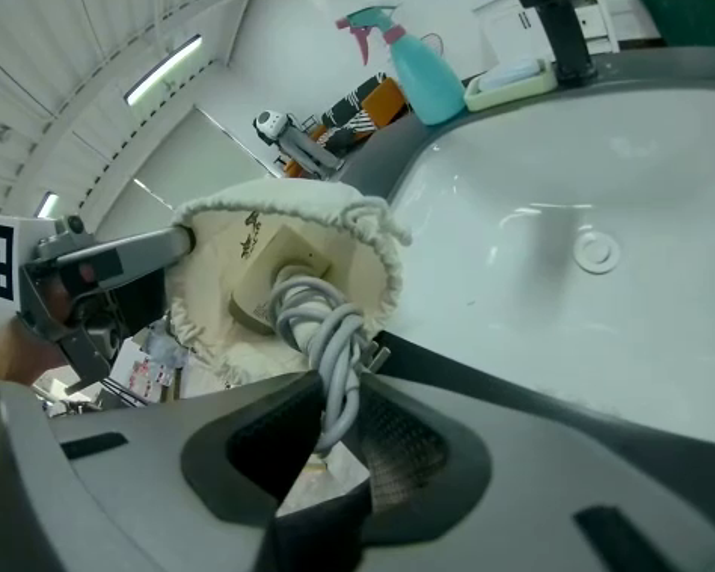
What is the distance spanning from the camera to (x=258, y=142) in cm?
359.7

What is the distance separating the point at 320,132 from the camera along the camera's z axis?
3289mm

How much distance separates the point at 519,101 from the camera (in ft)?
0.627

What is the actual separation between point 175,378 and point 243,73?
549.3 centimetres

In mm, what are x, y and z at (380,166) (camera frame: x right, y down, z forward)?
(39, -189, 334)

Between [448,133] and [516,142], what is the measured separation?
10.0 centimetres

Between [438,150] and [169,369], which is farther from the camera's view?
[169,369]

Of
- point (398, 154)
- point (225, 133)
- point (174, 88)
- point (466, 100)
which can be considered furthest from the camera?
point (225, 133)

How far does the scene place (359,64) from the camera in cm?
210.4

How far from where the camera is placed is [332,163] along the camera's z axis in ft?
9.424

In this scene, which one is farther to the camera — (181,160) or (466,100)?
(181,160)

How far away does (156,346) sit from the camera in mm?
2865

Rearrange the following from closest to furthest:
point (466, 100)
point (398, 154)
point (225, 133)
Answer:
point (466, 100)
point (398, 154)
point (225, 133)

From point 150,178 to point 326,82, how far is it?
3.324m

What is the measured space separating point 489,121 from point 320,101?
393.0cm

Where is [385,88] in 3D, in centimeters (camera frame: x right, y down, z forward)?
(37.2, -233.9, 214.9)

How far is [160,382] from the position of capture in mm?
2804

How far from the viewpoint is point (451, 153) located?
0.869ft

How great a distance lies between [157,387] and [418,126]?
449.7cm

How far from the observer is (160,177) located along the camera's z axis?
9.289ft

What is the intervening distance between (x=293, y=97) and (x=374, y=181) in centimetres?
425.6

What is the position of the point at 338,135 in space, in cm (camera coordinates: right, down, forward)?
(-23.5, -204.5, 270.1)

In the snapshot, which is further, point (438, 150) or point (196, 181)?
point (196, 181)
